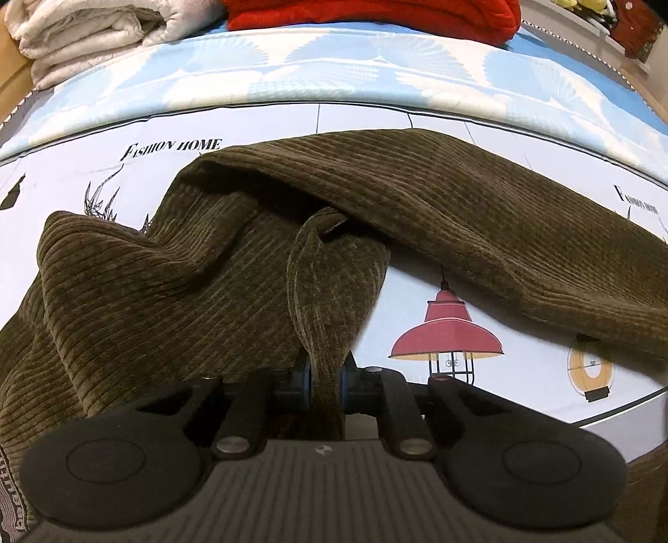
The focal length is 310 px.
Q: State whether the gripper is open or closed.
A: Closed, pinching some fabric
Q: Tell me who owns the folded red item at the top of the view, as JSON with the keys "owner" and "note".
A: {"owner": null, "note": "The photo can't show who owns it."}
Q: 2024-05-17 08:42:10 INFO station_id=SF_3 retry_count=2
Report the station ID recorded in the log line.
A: The station ID in the log line is SF_3.
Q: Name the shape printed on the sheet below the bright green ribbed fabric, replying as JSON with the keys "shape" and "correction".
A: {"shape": "a hanging lamp", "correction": "The ribbed fabric is dark brown, not bright green."}
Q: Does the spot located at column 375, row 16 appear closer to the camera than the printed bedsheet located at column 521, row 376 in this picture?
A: no
